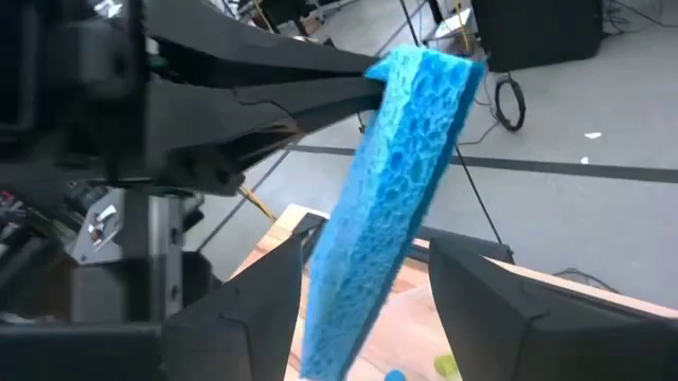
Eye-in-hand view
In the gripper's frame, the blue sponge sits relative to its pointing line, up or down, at 1.4 inches up.
